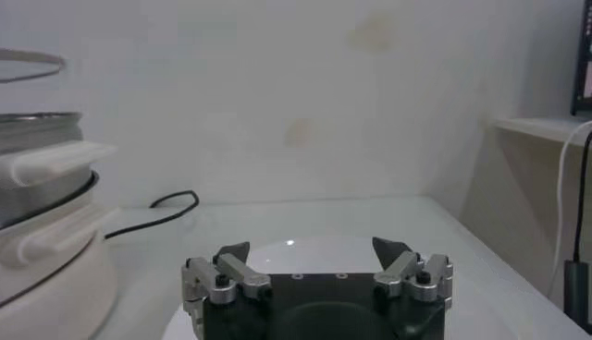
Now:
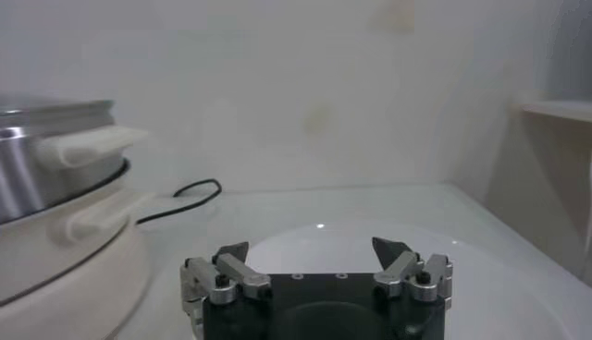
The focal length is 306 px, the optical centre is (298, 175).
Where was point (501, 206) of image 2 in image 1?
[477, 219]
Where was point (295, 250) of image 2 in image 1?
[269, 267]
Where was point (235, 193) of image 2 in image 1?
[214, 205]
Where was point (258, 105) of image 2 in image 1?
[238, 117]
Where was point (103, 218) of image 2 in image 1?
[61, 238]
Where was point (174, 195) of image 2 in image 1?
[150, 206]
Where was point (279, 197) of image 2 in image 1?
[258, 209]
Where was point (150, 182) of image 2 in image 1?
[125, 192]
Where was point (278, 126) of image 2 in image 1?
[258, 137]
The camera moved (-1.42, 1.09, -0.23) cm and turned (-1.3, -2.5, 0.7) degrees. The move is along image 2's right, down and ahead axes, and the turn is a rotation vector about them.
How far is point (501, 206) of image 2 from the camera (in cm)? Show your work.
Match in image 1: (477, 219)
Lens distortion: small
Corrected for the turn = (477, 219) rotated by (1.3, 2.5, -0.7) degrees = (495, 211)
Shift in x = 495 − 501 = -6 px, too small to triangulate
Estimated depth ≈ 64.6 cm
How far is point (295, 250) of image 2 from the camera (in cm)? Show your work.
Match in image 1: (269, 267)
Lens distortion: small
Corrected for the turn = (269, 267) rotated by (1.3, 2.5, -0.7) degrees = (284, 259)
Shift in x = 284 − 295 = -11 px
Pixels from centre = 284 − 298 = -14 px
Depth = (focal length × move right − pixels from centre × move ahead) / shift = (306 × (-1.42) − (-14) × (-0.23)) / (-11) = (-434.52 − 3.22) / (-11) = -437.74 / (-11) = 39.8 cm
